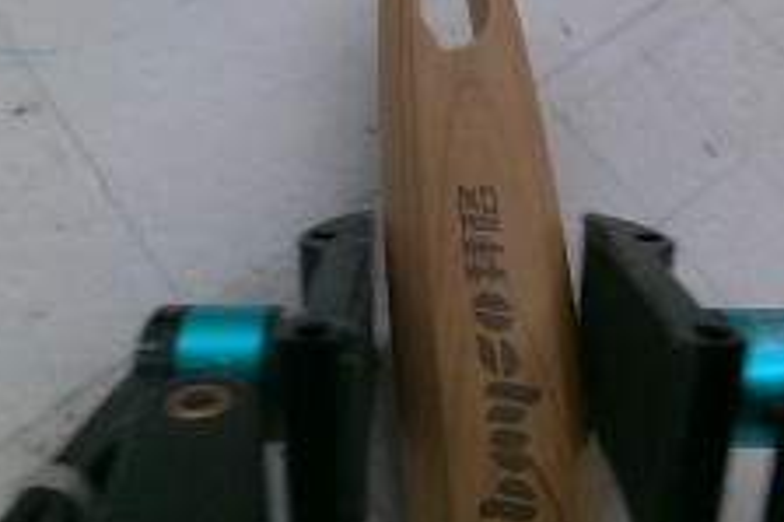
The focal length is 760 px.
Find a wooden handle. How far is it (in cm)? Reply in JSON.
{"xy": [502, 464], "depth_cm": 7.6}
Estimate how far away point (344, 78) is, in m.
0.131
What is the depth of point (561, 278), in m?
0.084
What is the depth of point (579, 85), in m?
0.131
